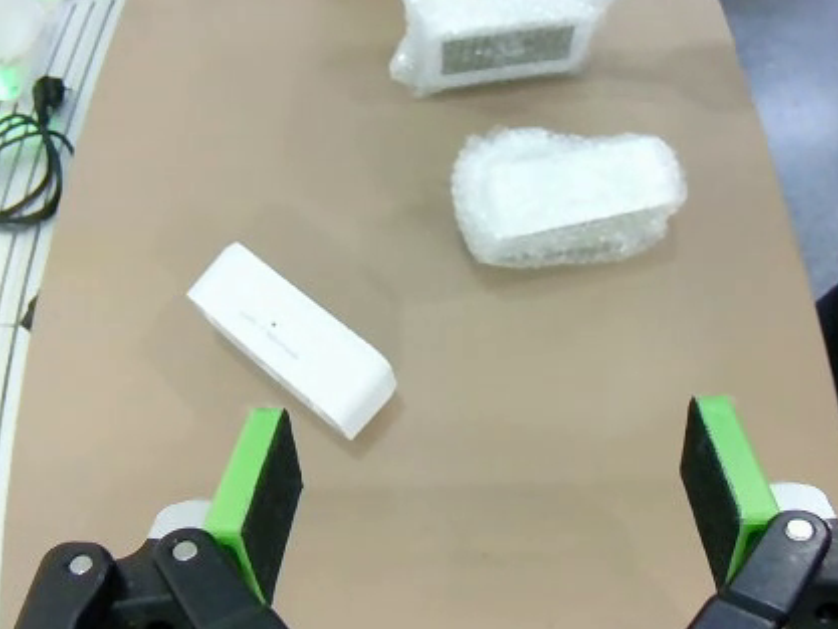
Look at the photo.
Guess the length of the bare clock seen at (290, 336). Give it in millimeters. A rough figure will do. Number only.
138
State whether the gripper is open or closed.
It is open.
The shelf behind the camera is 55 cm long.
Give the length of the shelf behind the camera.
55 cm
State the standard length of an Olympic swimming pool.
50 metres
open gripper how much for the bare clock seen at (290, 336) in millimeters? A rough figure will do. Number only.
49
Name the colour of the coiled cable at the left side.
The coiled cable is black.
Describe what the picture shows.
A gripper is held over a brown surface with an unwrapped white object and two more items in bubble wrap.
